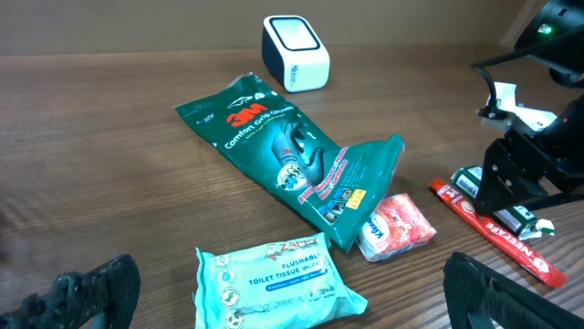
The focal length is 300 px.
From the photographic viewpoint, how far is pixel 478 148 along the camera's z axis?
0.456 m

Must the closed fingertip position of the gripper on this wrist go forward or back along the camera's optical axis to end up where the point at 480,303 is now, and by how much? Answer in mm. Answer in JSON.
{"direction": "back", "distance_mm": 20}

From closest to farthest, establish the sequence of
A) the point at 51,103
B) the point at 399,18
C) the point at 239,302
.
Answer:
1. the point at 239,302
2. the point at 51,103
3. the point at 399,18

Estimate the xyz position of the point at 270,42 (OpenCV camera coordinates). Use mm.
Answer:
(-37, -205, 493)

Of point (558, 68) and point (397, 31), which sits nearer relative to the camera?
point (558, 68)

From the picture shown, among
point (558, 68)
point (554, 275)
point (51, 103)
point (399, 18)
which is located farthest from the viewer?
point (399, 18)

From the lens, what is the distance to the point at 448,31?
80.7 cm

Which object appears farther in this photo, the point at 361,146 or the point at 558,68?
the point at 361,146

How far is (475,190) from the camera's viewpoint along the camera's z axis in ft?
1.134

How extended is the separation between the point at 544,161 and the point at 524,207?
84mm

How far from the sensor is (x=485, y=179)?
319 millimetres

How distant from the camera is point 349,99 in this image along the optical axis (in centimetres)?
51.4

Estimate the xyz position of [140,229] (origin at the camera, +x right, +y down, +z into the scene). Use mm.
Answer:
(-142, 60, 275)

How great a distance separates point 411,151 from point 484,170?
115 mm

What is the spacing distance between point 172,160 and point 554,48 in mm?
380

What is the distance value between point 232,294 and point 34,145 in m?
0.304

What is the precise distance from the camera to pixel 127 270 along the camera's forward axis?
0.283 feet

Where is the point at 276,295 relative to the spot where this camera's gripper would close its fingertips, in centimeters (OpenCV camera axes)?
(-1.1, 6.3, 12.5)

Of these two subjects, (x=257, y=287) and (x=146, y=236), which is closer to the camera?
(x=257, y=287)

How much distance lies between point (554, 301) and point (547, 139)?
0.502 feet

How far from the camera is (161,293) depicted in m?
0.235

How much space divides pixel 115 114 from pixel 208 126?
13.3 centimetres

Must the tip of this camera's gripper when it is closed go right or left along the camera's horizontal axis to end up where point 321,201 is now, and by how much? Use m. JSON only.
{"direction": "right", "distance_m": 0.029}

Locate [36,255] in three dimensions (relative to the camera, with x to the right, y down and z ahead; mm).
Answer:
(-213, 75, 244)

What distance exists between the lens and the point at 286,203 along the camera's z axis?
0.323m

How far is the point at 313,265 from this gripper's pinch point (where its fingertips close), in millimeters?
146

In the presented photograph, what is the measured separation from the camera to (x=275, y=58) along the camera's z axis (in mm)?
496
